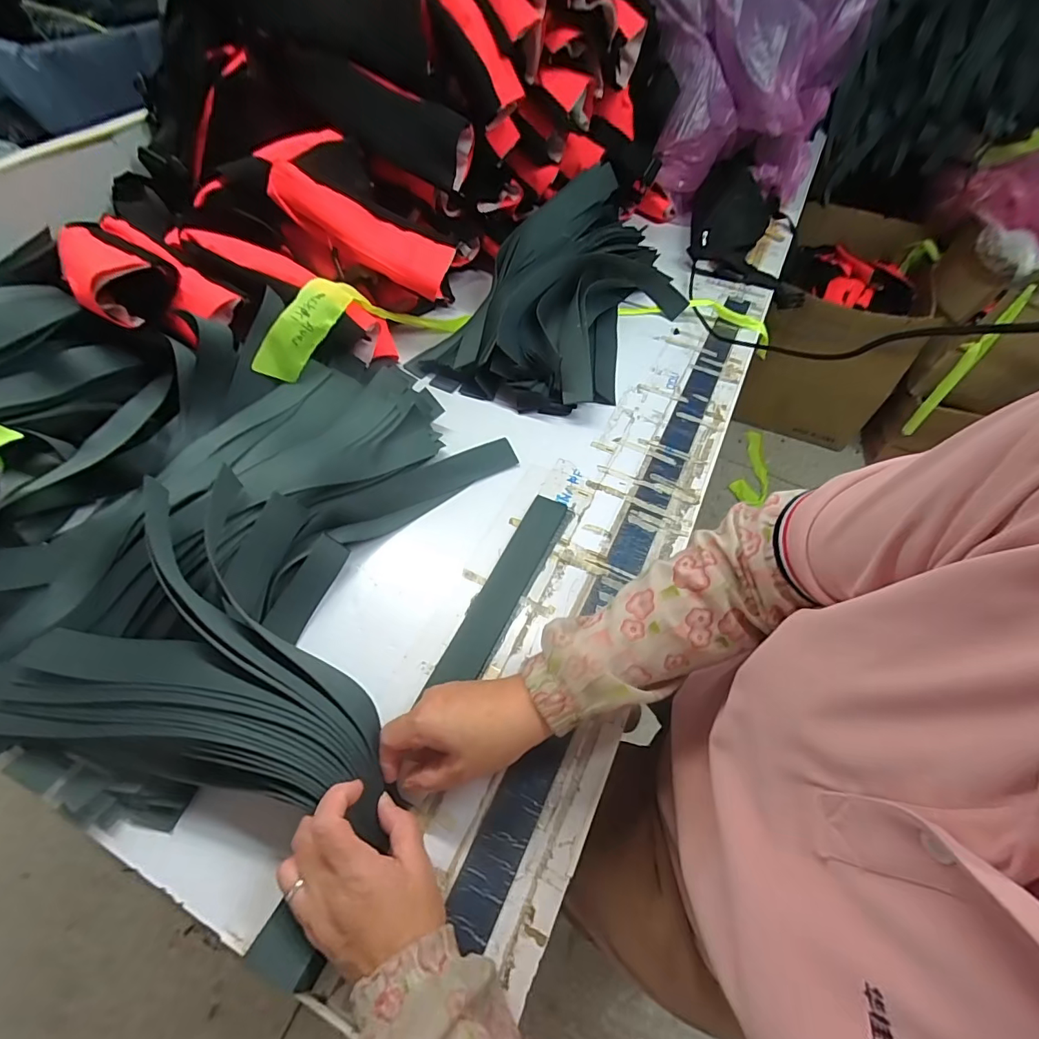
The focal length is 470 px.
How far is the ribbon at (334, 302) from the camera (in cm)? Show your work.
Edges: (264, 376), (465, 314)
Physical span: about 28.3 cm
Span in the image = sqrt((465 - 264)^2 + (376 - 314)^2) = 210 px
Depth = focal length * physical span / span in the image = 470 * 28.3 / 210 = 63.3 cm
